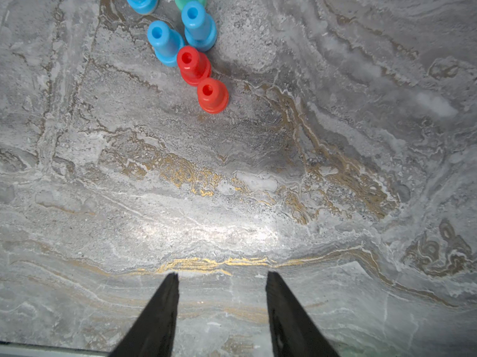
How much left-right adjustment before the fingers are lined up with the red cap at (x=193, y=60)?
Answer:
left 0.025m
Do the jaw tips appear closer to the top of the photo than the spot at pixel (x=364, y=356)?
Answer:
yep
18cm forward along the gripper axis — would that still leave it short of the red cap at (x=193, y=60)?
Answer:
nope
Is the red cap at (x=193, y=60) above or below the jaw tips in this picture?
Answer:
above
